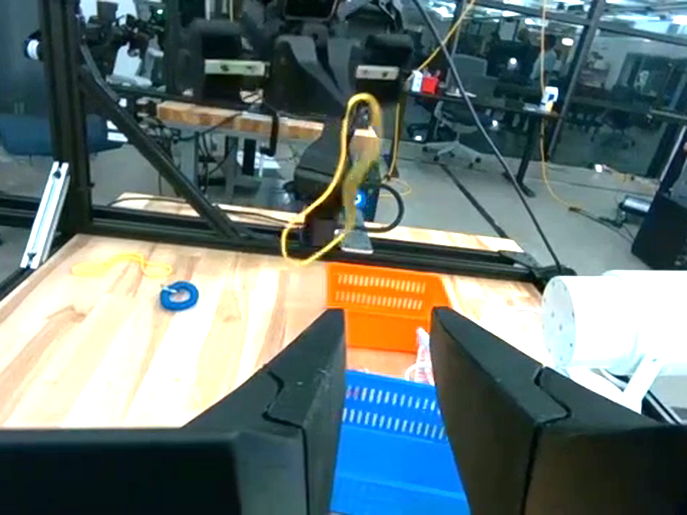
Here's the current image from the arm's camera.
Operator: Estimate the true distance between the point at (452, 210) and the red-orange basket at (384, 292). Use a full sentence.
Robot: The straight-line distance between the point at (452, 210) and the red-orange basket at (384, 292) is 300.4 cm.
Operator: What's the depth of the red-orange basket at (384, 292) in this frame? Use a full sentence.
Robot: The distance between the lens and the red-orange basket at (384, 292) is 62.7 cm.
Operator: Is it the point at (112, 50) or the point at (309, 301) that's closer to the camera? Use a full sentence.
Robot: Between the point at (112, 50) and the point at (309, 301), the lens is nearest to the point at (309, 301).
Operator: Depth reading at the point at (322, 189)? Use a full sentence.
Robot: The point at (322, 189) is at a depth of 66.8 cm.
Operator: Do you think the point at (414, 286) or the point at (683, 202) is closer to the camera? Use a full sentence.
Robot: Out of the point at (414, 286) and the point at (683, 202), closest to the camera is the point at (414, 286).
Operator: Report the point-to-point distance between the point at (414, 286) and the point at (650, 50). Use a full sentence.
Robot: The distance from the point at (414, 286) to the point at (650, 50) is 431.4 cm.
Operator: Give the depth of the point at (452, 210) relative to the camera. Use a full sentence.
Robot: The camera sees the point at (452, 210) at a depth of 350.2 cm.
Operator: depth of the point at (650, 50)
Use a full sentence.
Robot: From where the picture was taken, the point at (650, 50) is about 374.4 cm away.
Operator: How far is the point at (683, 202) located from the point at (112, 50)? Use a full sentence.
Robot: The real-world distance between the point at (683, 202) and the point at (112, 50) is approximately 349.2 cm.
